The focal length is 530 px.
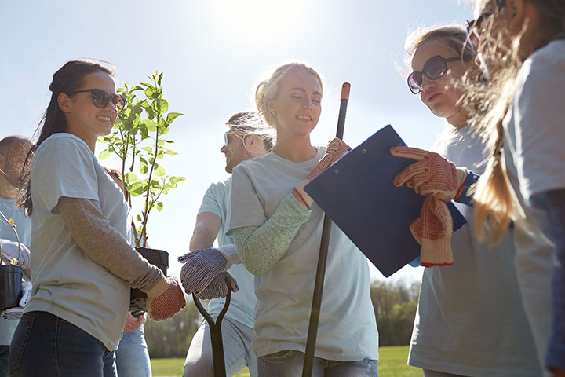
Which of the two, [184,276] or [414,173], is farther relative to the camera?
[184,276]

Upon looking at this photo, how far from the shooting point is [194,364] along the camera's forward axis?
10.3 ft

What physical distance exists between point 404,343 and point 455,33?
38.3 metres

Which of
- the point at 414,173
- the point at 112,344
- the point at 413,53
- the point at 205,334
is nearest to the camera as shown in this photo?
the point at 414,173

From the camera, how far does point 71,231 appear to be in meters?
2.27

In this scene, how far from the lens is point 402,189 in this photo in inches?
77.3

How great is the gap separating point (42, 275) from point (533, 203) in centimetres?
194

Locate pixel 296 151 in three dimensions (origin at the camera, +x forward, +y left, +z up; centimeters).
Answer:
(279, -7, 19)

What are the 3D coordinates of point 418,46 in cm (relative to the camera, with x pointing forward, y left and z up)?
(265, -68, 70)

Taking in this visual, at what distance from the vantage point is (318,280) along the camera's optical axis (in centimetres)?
234

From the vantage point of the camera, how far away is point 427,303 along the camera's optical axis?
2143 millimetres

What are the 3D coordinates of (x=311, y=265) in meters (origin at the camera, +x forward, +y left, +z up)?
(2.47, -0.14, -0.36)

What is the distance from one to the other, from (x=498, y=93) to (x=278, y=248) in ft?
4.12

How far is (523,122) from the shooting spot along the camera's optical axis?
45.1 inches

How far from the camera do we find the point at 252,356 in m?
3.45

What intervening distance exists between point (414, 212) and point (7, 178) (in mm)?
3402

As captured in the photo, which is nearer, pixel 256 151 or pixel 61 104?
pixel 61 104

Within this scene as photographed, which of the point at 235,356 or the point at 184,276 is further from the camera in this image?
the point at 235,356

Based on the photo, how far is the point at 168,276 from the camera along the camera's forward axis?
268 centimetres

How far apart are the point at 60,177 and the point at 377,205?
133cm

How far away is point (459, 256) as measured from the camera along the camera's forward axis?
6.72 ft

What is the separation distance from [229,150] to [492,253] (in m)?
2.88

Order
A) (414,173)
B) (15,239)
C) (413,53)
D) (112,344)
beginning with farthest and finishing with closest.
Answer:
1. (15,239)
2. (413,53)
3. (112,344)
4. (414,173)
